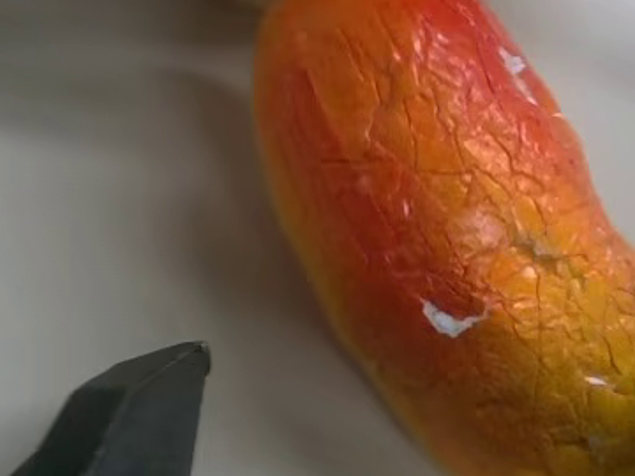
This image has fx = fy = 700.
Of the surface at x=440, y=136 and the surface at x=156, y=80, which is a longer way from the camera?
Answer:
the surface at x=156, y=80
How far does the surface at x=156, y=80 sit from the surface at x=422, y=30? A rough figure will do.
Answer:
roughly 6 cm
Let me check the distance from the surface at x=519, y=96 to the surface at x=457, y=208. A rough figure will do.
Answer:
roughly 2 cm
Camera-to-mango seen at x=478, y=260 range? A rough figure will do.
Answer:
roughly 9 cm
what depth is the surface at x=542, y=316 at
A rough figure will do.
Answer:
roughly 9 cm
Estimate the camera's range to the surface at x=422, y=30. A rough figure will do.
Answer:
roughly 9 cm
